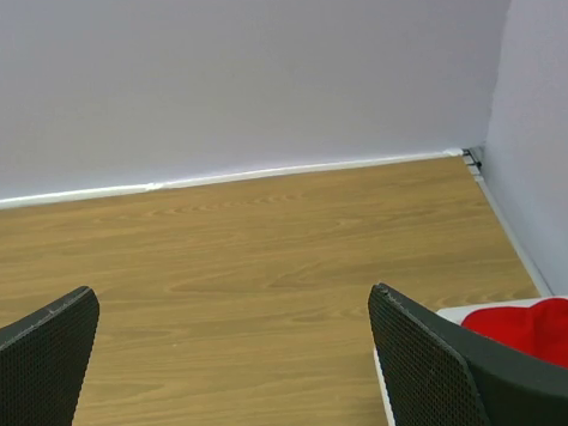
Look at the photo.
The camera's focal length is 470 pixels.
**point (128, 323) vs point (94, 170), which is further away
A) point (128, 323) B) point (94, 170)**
B

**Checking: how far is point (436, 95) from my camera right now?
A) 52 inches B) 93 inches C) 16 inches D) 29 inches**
D

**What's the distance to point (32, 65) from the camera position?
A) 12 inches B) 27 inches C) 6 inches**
B

